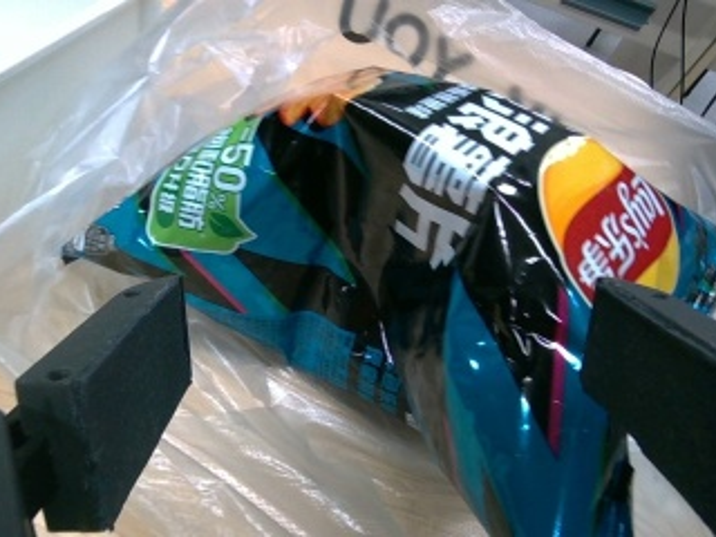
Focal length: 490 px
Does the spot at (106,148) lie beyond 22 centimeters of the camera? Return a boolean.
false
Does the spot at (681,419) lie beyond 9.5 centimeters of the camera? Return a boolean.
false
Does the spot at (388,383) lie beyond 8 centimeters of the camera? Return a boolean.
true
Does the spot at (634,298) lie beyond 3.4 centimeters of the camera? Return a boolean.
true
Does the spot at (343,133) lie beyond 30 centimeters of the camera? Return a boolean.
false
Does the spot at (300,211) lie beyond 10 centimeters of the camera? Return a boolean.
true
